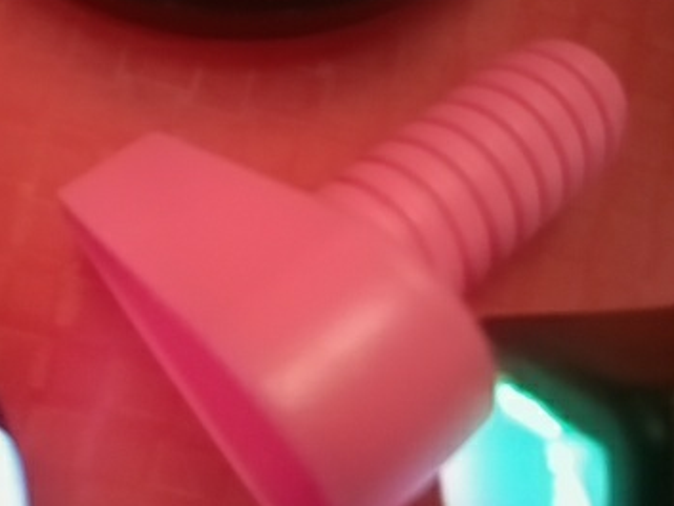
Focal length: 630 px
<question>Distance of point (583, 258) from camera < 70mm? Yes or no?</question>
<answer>No.</answer>
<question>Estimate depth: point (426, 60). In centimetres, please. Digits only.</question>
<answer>8.4</answer>
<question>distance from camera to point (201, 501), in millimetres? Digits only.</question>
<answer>78</answer>
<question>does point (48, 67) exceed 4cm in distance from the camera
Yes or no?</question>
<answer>Yes.</answer>
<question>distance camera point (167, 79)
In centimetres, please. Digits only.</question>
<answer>7.7</answer>
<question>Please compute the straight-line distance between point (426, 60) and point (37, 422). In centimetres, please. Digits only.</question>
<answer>6.8</answer>
